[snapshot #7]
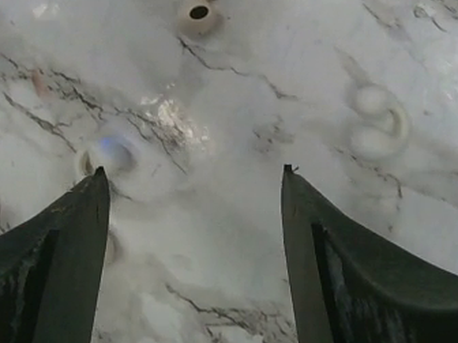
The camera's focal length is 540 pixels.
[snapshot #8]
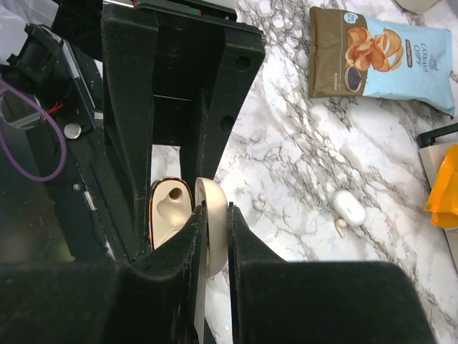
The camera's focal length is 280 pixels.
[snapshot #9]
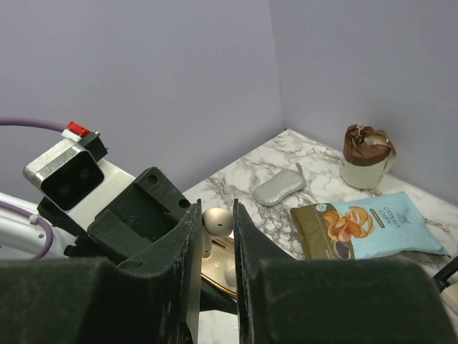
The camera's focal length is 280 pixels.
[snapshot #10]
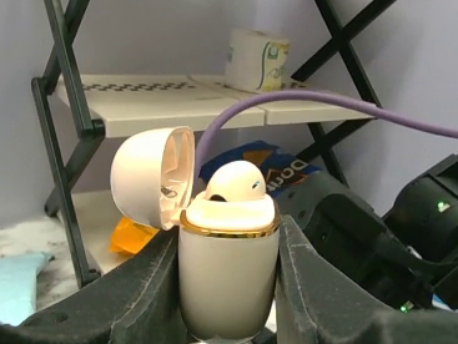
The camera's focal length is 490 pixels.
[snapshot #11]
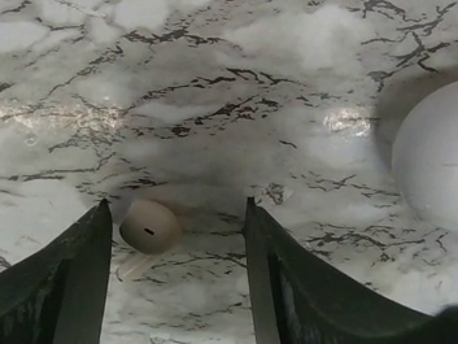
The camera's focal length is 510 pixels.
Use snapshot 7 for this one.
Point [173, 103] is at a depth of 22.3 centimeters.
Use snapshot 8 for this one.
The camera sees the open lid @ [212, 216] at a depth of 13.9 centimeters.
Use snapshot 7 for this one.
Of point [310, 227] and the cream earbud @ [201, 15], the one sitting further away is the cream earbud @ [201, 15].
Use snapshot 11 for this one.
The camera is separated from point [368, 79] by 13.4 centimeters.
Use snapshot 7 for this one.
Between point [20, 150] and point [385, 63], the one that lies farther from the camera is point [20, 150].
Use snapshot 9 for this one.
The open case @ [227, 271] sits 17.6 centimeters from the camera.
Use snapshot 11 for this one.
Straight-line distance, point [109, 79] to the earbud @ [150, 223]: 4.6 centimeters.
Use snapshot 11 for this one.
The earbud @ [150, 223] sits 15.4 centimeters from the camera.
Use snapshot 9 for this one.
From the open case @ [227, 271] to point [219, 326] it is 45.5 centimeters.
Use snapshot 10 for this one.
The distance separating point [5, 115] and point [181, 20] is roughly 33.5 centimeters.
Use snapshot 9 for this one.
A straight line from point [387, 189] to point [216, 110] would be 53.1 centimeters long.
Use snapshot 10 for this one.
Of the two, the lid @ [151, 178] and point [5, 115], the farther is point [5, 115].
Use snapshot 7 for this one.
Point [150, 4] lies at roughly 21.6 centimeters from the camera.
